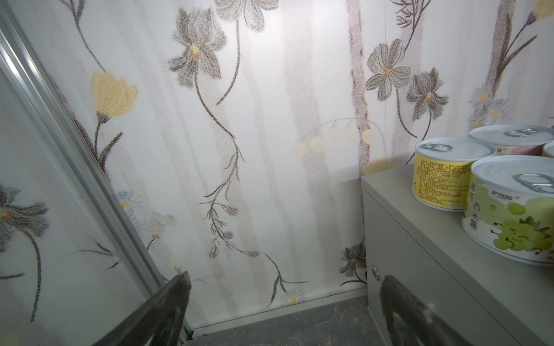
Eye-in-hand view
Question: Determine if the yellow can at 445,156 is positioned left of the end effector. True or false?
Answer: False

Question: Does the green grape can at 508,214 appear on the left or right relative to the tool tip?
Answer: Right

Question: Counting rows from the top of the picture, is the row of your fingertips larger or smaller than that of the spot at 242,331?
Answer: Smaller

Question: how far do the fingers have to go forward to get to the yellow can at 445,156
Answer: 14.1cm

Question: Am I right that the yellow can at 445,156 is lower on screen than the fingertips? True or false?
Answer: False

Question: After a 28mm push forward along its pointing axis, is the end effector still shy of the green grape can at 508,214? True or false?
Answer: True

